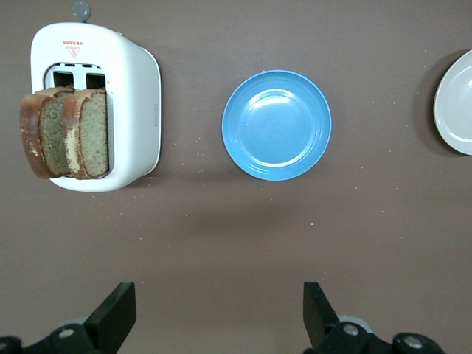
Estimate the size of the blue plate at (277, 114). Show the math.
Real size: about 19.5 cm
Opposite edges: (237, 164), (315, 86)
Size in pixels = sqrt((315 - 237)^2 + (164 - 86)^2) = 110 px
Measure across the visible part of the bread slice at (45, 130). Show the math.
Real size: about 10.5 cm
Opposite edges: (43, 178), (47, 89)
Size in pixels = sqrt((47 - 43)^2 + (178 - 89)^2) = 89 px
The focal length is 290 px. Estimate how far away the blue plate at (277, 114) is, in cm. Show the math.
Depth = focal length * real size / size in pixels = 290 * 19.5 / 110 = 51.4 cm
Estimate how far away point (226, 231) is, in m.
0.59
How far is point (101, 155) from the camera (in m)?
0.38
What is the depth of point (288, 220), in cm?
58.1
